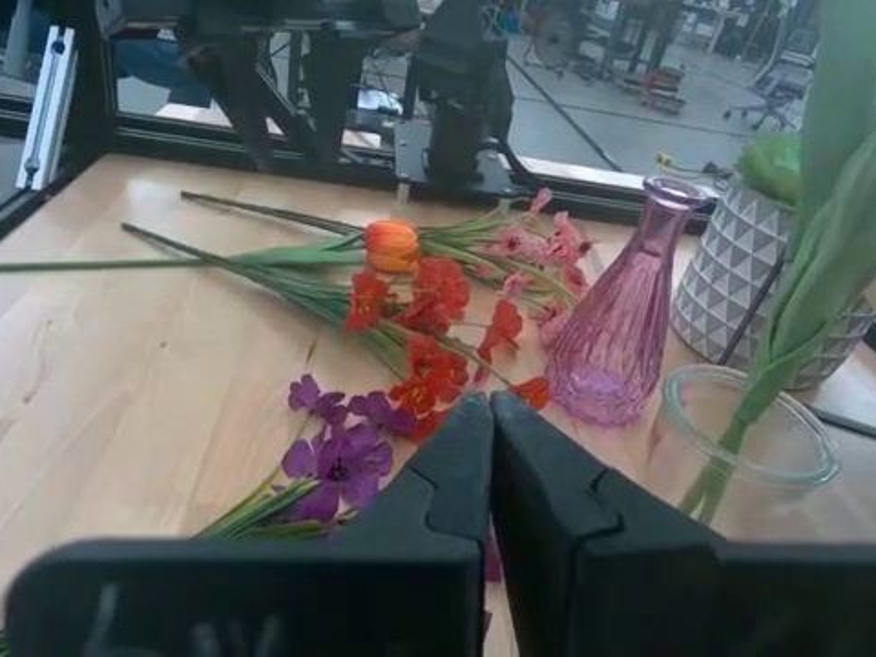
Teleop here, how wide is the orange tulip so I can set the jaws?
(1) 7 cm
(2) 4 cm
2
Check which of the orange tulip and the pink vase is farther from the camera.
(1) the pink vase
(2) the orange tulip
2
